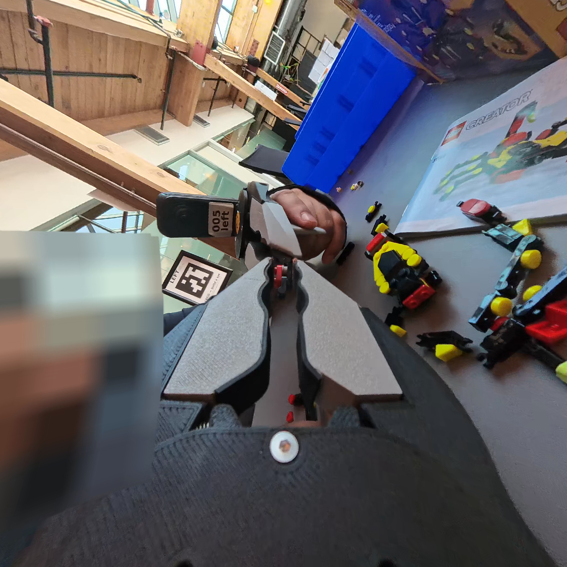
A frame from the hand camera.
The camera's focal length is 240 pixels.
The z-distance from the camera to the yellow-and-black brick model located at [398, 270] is fifteen centimetres.
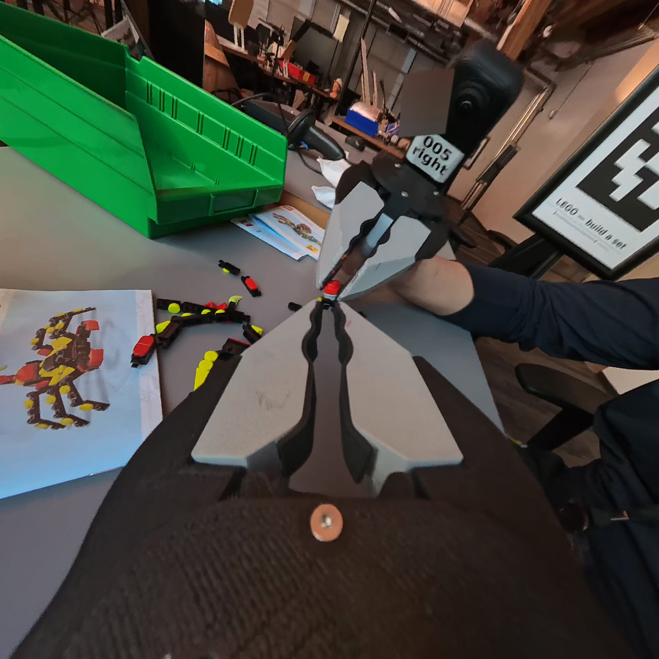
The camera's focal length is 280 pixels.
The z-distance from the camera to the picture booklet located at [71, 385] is fifteen centimetres.
